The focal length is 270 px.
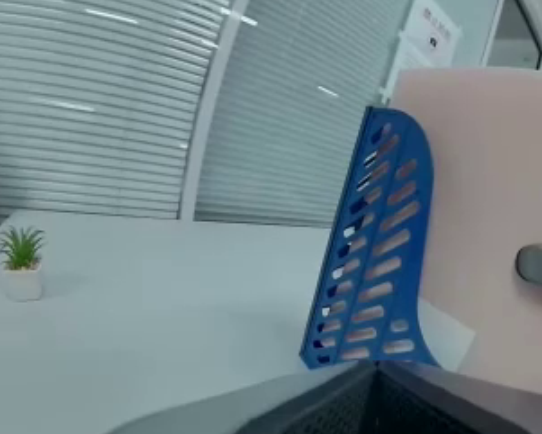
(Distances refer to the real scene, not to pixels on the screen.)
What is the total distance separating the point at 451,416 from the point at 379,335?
17.9 cm

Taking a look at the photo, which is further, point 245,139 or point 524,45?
point 524,45

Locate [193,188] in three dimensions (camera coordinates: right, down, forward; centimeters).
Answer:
(-20.1, -7.4, 73.7)

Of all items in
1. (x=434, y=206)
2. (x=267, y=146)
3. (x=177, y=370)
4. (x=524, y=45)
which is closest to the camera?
(x=434, y=206)

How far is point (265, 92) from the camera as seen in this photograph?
0.742 m

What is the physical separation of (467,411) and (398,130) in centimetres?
21.8

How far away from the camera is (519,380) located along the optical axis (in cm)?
10.9

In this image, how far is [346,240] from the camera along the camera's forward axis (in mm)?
268

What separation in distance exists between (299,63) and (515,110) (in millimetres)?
718

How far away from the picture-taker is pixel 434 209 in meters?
0.182

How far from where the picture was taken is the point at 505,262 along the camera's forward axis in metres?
0.131

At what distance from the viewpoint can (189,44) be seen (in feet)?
2.064

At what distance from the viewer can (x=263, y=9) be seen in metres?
0.653

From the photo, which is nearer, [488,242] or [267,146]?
[488,242]

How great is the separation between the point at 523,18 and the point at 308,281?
7.151 ft

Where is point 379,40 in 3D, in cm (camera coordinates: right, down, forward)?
(32.1, -61.0, 78.4)

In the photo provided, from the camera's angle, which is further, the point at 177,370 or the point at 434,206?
the point at 177,370

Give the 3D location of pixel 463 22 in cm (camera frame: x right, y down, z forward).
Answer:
(76.6, -90.2, 85.1)

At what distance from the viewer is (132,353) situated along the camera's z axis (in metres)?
0.307

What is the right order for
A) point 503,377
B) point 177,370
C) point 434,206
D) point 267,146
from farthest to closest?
point 267,146
point 177,370
point 434,206
point 503,377

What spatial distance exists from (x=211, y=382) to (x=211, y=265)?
0.922 feet

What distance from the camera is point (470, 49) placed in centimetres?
91.9

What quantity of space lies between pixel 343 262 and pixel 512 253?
16.6 centimetres
